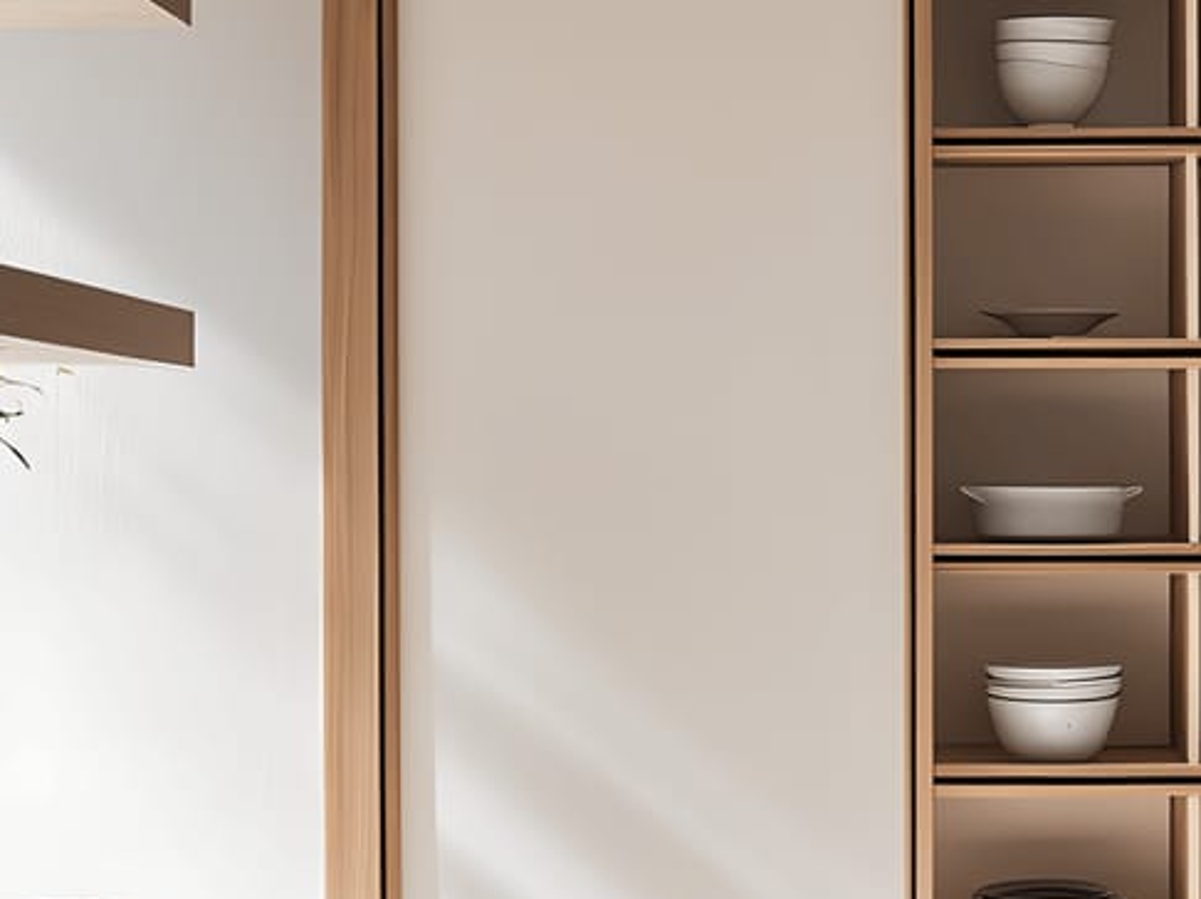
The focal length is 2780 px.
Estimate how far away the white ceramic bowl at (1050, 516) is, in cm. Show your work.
Opposite edges: (962, 497), (1140, 497)
True size ≈ 29.2 cm
Apparent size = 1140 − 962 = 178 px
Depth = focal length × true size / apparent size = 2780 × 29.2 / 178 = 456.0 cm
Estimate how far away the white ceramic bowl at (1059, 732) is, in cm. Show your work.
Opposite edges: (989, 715), (1115, 718)
True size ≈ 20.8 cm
Apparent size = √((1115 − 989)² + (718 − 715)²) = 126 px
Depth = focal length × true size / apparent size = 2780 × 20.8 / 126 = 458.9 cm
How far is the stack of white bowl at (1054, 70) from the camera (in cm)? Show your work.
Opposite edges: (995, 63), (1110, 63)
True size ≈ 18.9 cm
Apparent size = 1110 − 995 = 115 px
Depth = focal length × true size / apparent size = 2780 × 18.9 / 115 = 456.9 cm
